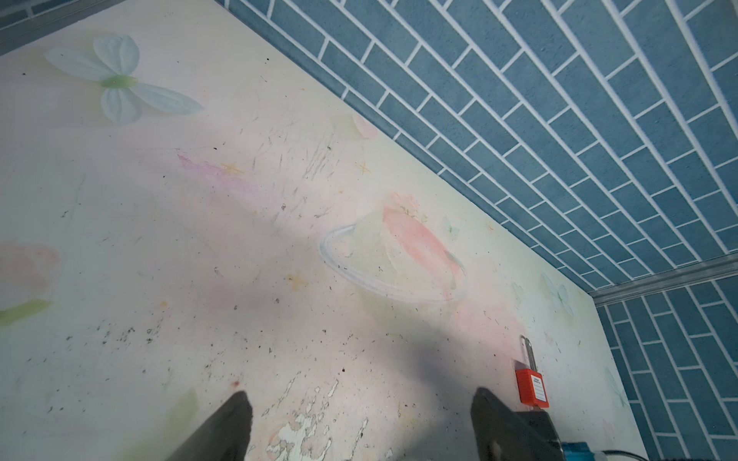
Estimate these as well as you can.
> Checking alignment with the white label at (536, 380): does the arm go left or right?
right
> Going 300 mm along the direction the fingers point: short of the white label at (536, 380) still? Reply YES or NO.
NO
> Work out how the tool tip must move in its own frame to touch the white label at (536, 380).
281 mm right, 258 mm down, 211 mm forward
